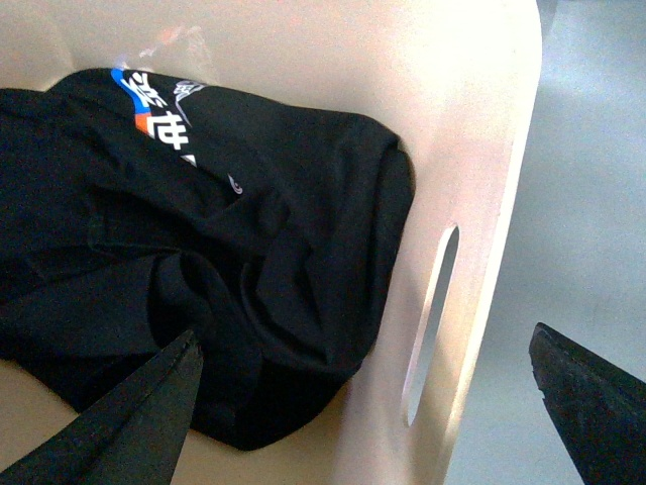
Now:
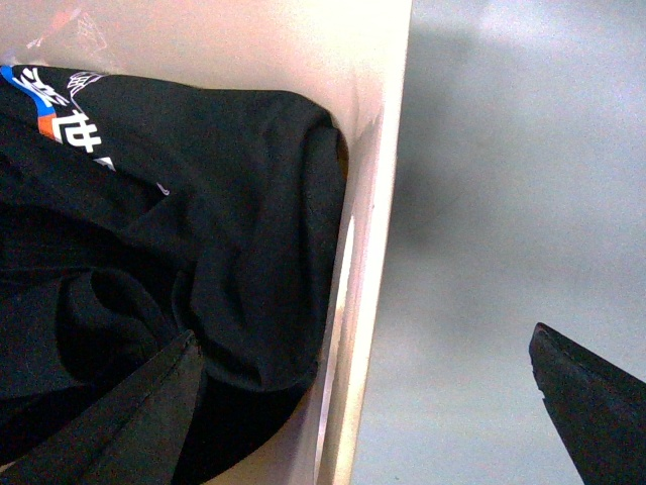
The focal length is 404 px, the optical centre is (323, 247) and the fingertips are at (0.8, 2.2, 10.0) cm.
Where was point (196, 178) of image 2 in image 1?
[279, 181]
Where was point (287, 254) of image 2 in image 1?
[357, 255]
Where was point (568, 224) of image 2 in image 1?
[591, 257]
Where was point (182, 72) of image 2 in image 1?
[274, 88]
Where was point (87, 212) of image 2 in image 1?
[172, 201]
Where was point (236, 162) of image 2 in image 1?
[317, 171]
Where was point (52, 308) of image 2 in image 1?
[145, 280]
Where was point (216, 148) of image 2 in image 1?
[299, 157]
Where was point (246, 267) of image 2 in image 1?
[319, 263]
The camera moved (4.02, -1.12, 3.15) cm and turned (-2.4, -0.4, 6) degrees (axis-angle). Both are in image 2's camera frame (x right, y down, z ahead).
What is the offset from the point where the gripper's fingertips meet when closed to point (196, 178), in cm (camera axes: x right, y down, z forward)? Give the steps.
Match in image 1: (279, 181)
Lens distortion: small
With the camera's turn undone = (279, 181) rotated by (2.4, 0.4, -6) degrees = (274, 168)
Disparity in x = 274 - 196 = 78 px
Pixels from centre = 274 - 323 = -49 px
Depth = (focal length * move right - pixels from centre * move ahead) / disparity = (404 * 4.02 - (-49) * 3.15) / 78 = (1624.08 - (-154.35)) / 78 = 1778.43 / 78 = 22.8 cm
Right of the camera = (x - centre x) * depth / focal length = (196 - 323) * 22.8 / 404 = -7.2 cm
Down from the camera = (y - centre y) * depth / focal length = (178 - 247) * 22.8 / 404 = -3.9 cm
From the fingertips = (right, down, depth) - fingertips = (-7.2, -3.9, 22.8) - (0.8, 2.2, 10.0) = (-8.0, -6.1, 12.8) cm
Between the fingers? no
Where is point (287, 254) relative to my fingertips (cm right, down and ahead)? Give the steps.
Match in image 1: (357, 255)
Lens distortion: small
With the camera's turn undone = (357, 255) rotated by (2.4, 0.4, -6) degrees = (360, 234)
Disparity in x = 360 - 287 = 73 px
Pixels from centre = 360 - 323 = 37 px
Depth = (focal length * move right - pixels from centre * move ahead) / disparity = (404 * 4.02 - 37 * 3.15) / 73 = (1624.08 - 116.55) / 73 = 1507.53 / 73 = 20.7 cm
Right of the camera = (x - centre x) * depth / focal length = (287 - 323) * 20.7 / 404 = -1.8 cm
Down from the camera = (y - centre y) * depth / focal length = (254 - 247) * 20.7 / 404 = 0.4 cm
From the fingertips = (right, down, depth) - fingertips = (-1.8, 0.4, 20.7) - (0.8, 2.2, 10.0) = (-2.6, -1.8, 10.7) cm
Between the fingers? no
